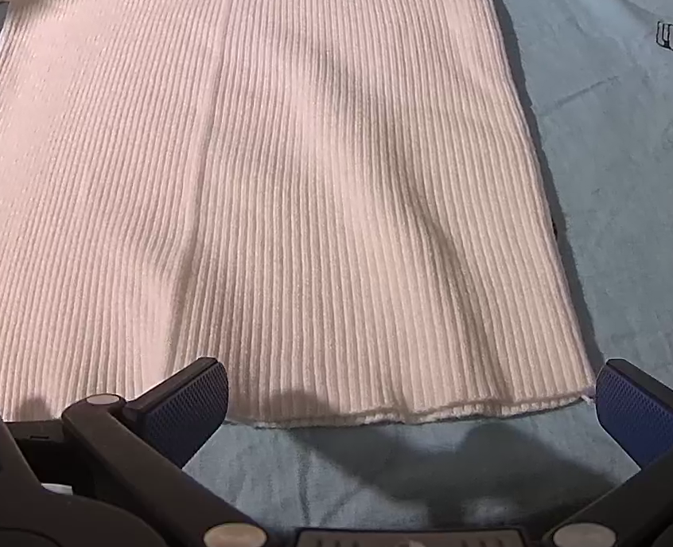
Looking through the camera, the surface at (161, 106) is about 310 millimetres away.
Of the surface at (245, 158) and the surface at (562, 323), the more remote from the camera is the surface at (245, 158).
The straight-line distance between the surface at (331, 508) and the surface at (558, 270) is 132 millimetres.
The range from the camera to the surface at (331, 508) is 203 millimetres.
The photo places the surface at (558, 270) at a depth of 235 millimetres.
